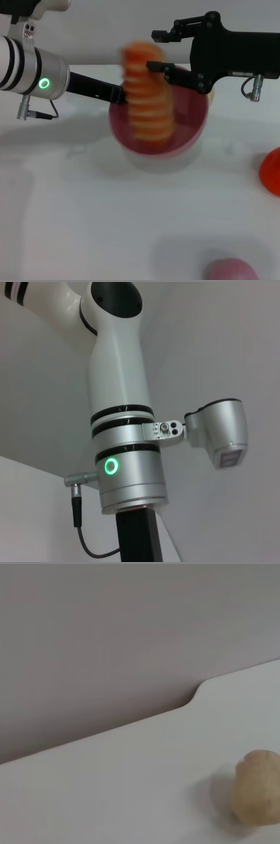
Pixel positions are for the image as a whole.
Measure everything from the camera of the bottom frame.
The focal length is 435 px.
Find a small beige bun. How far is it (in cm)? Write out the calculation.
Pixel: (266, 788)
Opposite edges: (265, 749), (265, 825)
Span in the image = 825 - 749 = 76 px
Actual span: about 6.0 cm
Distance = focal length * actual span / span in the image = 435 * 6.0 / 76 = 34.3 cm
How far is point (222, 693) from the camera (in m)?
0.476
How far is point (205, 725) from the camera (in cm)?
43.4
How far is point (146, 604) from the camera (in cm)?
33.6
